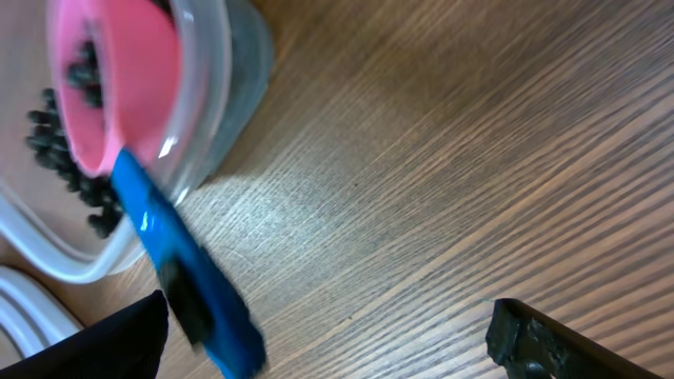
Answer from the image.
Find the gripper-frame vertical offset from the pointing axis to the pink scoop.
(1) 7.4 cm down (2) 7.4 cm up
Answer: (2) 7.4 cm up
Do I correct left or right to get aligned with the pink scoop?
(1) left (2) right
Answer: (1) left
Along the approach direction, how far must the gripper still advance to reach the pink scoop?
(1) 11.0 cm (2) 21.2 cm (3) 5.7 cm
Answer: (3) 5.7 cm
